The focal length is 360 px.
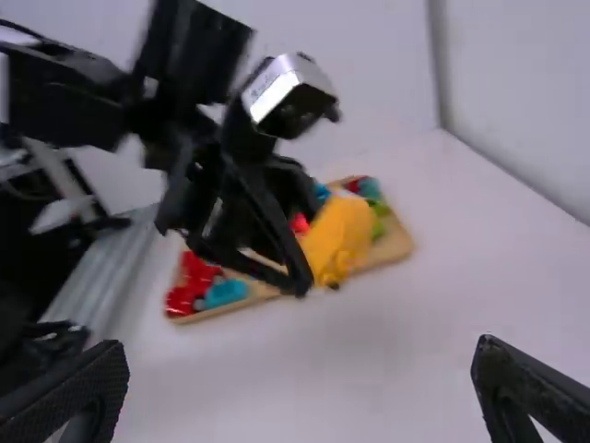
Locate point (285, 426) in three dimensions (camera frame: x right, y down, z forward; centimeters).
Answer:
(-1.1, 19.7, 35.3)

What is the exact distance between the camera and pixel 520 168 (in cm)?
58.9

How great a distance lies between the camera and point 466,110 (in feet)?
2.301

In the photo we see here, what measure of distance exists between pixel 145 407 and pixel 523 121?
65.4 cm

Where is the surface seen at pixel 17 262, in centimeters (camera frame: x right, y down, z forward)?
(-92.9, 12.3, 119.5)

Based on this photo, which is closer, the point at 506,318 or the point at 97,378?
the point at 97,378

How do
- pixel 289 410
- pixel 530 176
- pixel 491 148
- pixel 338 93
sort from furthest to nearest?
pixel 338 93, pixel 491 148, pixel 530 176, pixel 289 410

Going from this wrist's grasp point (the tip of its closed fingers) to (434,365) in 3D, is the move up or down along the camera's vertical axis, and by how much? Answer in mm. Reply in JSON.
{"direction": "down", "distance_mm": 104}

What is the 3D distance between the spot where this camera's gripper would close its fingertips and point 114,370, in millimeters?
46

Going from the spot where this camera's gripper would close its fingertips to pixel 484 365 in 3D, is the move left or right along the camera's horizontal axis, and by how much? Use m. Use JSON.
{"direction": "right", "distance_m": 0.046}

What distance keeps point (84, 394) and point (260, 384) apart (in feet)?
1.158

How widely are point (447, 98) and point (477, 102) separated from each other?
4.49 inches

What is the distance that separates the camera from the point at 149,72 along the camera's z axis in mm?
248

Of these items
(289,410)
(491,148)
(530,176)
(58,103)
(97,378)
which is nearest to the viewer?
(97,378)

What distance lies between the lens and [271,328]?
0.466 meters

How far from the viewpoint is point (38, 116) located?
232 millimetres

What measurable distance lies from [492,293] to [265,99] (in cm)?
34.8

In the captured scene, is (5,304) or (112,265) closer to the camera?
(5,304)

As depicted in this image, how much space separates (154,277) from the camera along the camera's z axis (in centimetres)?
65.1

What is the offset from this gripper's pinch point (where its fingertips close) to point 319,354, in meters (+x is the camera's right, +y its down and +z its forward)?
(0.026, 0.112, 0.315)

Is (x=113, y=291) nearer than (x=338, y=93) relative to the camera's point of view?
Yes

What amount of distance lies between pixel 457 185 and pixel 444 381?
1.178 feet

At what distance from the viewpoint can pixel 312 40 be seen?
696mm

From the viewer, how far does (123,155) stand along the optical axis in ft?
2.636

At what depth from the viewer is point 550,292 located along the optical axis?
15.16 inches

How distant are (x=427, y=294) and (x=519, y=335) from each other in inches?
4.09

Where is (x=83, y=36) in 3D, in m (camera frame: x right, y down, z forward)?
(-0.385, -0.343, 0.648)
